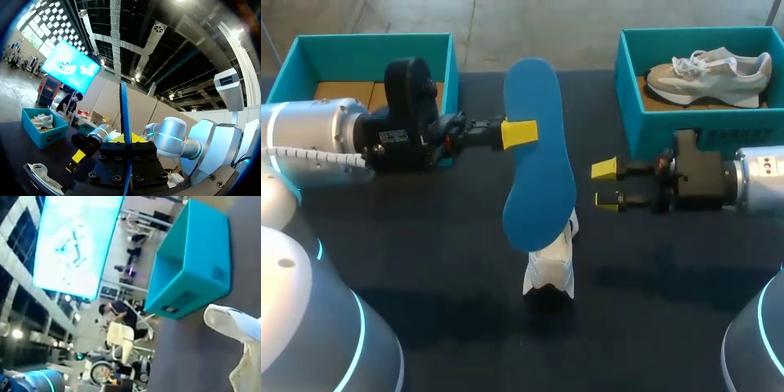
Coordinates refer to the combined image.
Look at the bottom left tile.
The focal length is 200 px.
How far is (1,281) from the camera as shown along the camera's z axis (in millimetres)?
4896

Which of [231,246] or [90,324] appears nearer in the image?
[231,246]

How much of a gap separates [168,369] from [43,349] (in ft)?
23.822

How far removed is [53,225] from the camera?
1512 millimetres

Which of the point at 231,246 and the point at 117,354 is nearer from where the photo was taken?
the point at 231,246

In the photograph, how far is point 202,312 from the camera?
589mm

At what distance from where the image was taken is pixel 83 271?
5.535 feet

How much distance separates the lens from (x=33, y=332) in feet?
21.242

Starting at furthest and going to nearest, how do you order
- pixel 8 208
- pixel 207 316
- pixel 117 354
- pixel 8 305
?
1. pixel 8 305
2. pixel 8 208
3. pixel 117 354
4. pixel 207 316

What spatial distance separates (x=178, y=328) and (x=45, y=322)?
704.5 centimetres

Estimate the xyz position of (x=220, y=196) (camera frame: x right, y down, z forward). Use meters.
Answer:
(1.265, -1.529, 2.425)

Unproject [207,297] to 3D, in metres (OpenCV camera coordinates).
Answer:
(0.217, 0.003, 0.528)

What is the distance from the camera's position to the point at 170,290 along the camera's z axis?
0.548 m

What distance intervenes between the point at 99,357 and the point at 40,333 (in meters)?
4.326

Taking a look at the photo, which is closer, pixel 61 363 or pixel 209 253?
pixel 209 253

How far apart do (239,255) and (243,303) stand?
0.473 feet

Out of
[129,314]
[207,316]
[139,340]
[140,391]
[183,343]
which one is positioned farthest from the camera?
[129,314]

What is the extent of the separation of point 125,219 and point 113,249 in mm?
1207

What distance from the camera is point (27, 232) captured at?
5.484 m

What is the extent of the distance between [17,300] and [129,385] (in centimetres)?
500.8

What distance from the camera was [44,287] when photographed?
1728 mm

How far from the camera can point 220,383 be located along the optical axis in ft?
1.234

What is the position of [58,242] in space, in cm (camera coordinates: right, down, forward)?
(-60.2, -46.8, 158.2)
